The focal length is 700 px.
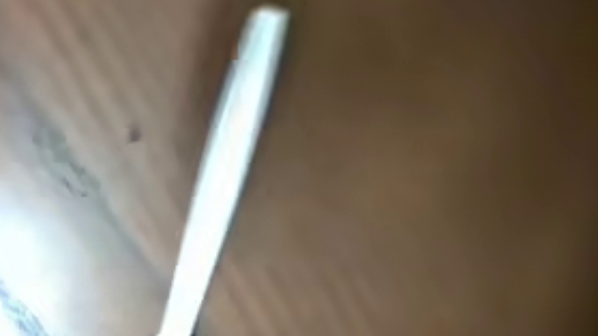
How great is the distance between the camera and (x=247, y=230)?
0.683 ft

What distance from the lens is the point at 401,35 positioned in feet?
0.678

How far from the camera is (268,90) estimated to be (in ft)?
0.666

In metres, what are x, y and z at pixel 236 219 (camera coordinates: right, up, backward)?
(-0.019, -0.015, -0.207)

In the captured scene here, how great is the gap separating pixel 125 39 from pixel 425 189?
0.097 metres

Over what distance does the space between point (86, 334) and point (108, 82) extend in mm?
77

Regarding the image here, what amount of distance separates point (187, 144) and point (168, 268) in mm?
38

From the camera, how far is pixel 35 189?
0.197 m

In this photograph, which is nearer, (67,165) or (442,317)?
(67,165)

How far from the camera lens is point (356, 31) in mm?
205

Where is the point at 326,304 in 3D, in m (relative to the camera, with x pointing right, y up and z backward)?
(0.008, -0.042, -0.215)

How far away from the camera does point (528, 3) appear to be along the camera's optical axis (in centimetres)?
21.1

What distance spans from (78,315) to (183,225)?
4.3 centimetres

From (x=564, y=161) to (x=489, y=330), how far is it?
55mm

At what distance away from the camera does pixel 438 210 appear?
0.216m

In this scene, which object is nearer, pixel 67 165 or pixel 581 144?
pixel 67 165

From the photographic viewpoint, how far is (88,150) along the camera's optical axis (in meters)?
0.198

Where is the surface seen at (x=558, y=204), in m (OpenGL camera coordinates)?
(0.075, -0.012, -0.221)

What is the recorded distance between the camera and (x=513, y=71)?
0.213 metres

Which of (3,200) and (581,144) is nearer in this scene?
(3,200)

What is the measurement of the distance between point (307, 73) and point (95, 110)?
6.1 centimetres
